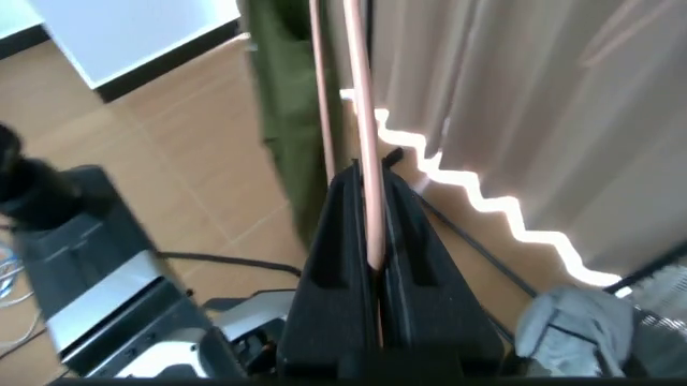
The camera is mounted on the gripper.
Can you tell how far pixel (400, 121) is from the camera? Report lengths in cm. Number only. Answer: 131.1
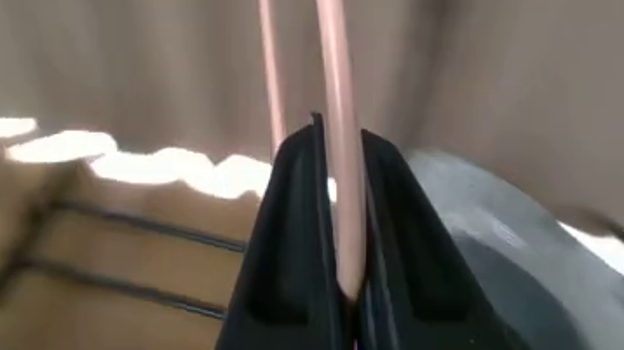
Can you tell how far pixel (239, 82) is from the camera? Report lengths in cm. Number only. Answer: 113.6
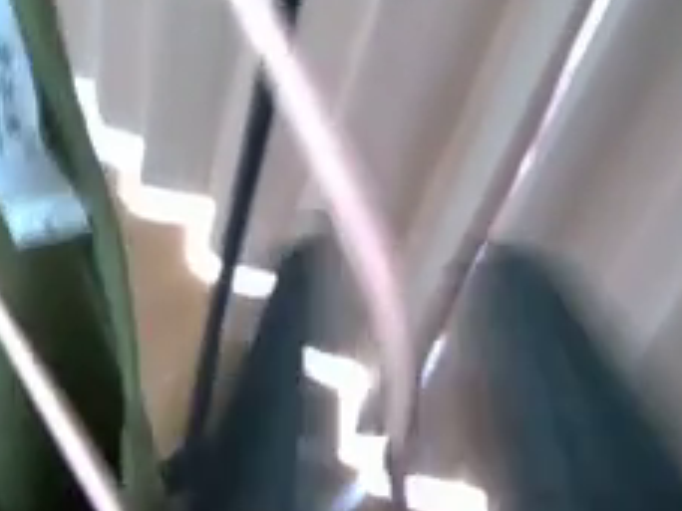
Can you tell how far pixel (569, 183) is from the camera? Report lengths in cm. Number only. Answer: 91.3
